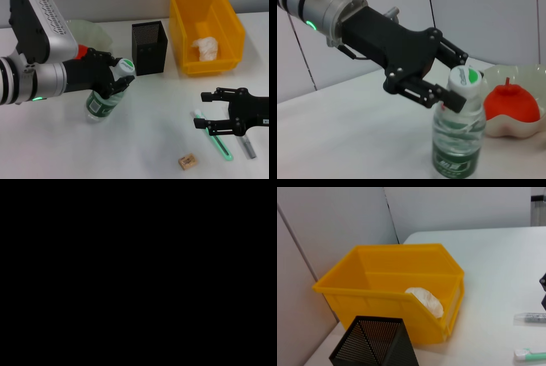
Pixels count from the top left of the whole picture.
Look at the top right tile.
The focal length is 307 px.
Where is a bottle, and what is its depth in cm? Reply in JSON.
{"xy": [458, 144], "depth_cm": 34.5}
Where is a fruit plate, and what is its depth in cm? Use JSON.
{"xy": [530, 75], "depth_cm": 58.6}
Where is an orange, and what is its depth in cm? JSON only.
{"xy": [510, 104], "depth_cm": 47.1}
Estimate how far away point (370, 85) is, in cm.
82.4
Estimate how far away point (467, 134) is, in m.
0.336
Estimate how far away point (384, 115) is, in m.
0.639
